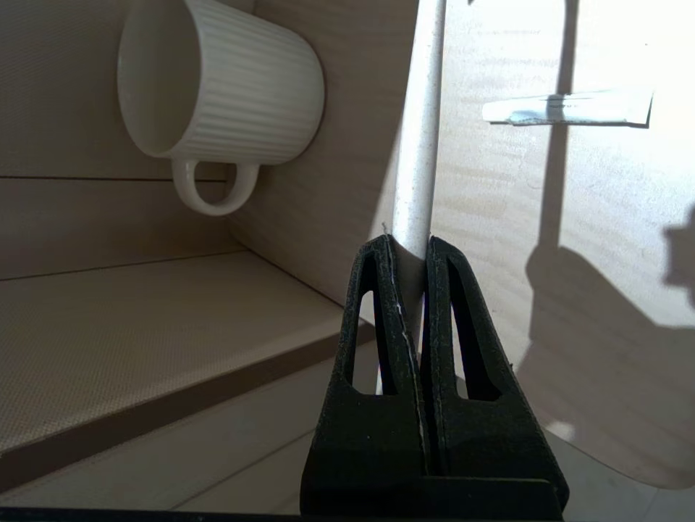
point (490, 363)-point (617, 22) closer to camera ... point (490, 363)
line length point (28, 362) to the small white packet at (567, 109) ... 269 mm
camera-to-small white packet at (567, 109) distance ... 216 mm
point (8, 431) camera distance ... 175 mm
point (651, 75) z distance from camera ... 197 mm
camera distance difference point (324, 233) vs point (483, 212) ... 76 mm
